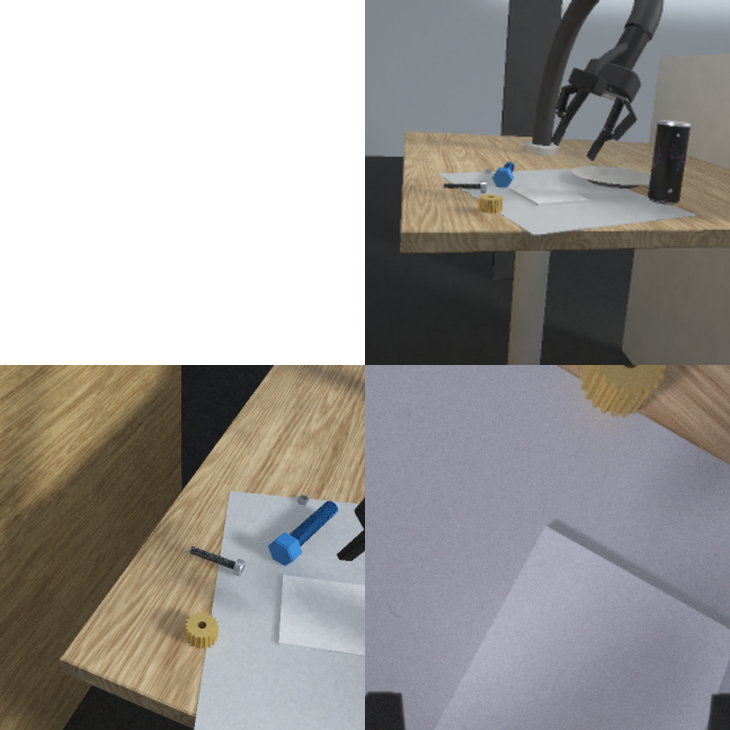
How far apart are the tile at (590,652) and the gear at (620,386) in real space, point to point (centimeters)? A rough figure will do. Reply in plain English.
It comes to 11 cm.
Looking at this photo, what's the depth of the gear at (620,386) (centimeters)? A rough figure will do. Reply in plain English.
Depth: 18 cm.
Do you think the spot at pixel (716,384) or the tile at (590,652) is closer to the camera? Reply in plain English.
The tile at (590,652) is the nearer one.
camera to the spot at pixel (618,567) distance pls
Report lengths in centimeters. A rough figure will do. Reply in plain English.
Roughly 18 cm.
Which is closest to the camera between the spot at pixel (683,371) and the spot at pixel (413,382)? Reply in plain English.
The spot at pixel (413,382) is nearer.
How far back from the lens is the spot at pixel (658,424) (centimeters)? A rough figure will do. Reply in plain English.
20 cm.
